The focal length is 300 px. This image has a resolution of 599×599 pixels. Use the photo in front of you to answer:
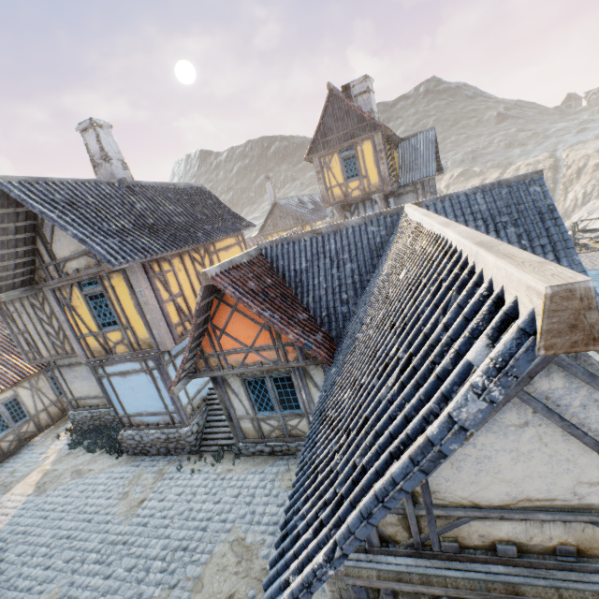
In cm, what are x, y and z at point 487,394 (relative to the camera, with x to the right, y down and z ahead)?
(92, 47, 147)

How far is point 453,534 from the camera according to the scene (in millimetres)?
2924

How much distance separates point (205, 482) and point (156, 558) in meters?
2.13

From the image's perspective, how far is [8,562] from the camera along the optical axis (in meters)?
8.55

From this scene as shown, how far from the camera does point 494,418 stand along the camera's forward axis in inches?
95.3

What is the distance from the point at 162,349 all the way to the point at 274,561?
8.00 m

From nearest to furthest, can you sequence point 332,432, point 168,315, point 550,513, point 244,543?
point 550,513, point 332,432, point 244,543, point 168,315

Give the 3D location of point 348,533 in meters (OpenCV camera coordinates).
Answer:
(0.34, 1.61, 2.07)

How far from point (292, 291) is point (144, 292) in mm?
4653

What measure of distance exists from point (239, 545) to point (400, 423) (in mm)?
7506

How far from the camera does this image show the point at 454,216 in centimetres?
769

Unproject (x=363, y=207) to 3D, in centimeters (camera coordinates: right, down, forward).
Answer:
(420, -605, 1964)

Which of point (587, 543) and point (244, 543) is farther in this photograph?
point (244, 543)

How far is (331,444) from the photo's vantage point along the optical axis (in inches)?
140

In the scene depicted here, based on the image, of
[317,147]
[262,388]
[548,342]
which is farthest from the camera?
[317,147]

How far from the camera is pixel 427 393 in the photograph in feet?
6.50

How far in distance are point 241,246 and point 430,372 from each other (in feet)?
48.0

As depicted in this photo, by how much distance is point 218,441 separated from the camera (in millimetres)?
10781

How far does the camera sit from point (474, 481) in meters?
2.67

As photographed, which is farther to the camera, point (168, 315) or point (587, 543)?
point (168, 315)

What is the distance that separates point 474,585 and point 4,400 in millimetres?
19654

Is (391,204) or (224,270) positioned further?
(391,204)

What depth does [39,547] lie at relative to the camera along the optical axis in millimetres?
8750
